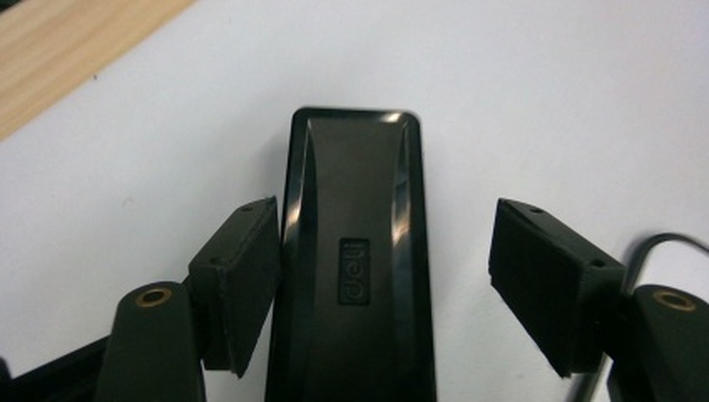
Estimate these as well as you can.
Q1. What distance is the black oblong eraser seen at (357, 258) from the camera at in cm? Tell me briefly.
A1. Approximately 10.4cm.

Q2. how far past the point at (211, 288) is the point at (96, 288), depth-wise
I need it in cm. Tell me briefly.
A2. 6.9cm.

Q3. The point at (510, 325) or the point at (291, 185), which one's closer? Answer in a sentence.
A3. Pretty sure it's the point at (291, 185).

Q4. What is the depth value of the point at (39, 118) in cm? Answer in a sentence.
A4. The depth is 16.3cm.

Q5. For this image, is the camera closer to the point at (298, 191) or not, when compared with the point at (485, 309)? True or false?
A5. true

